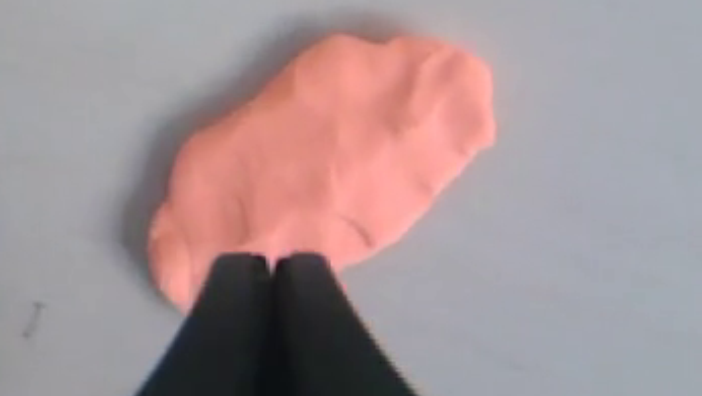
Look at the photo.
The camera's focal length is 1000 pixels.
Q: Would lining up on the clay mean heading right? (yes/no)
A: yes
